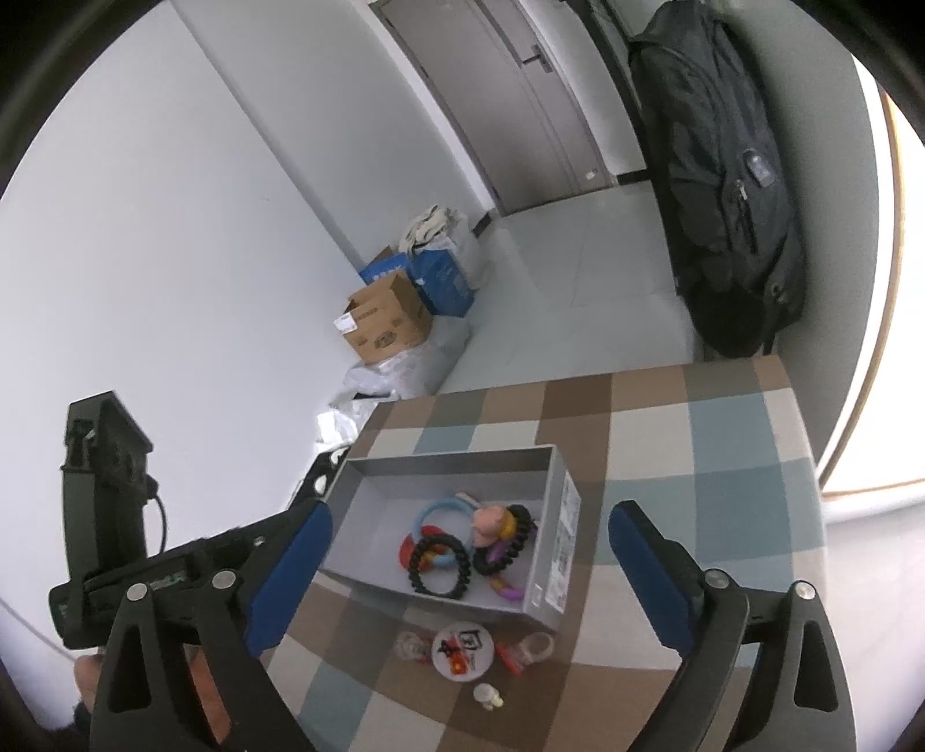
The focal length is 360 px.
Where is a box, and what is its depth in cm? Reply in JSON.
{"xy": [387, 319], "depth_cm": 111.7}
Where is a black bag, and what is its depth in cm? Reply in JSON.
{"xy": [717, 176], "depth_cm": 22.7}
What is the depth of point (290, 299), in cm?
105.2
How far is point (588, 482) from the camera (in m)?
0.236
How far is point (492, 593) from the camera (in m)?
0.205
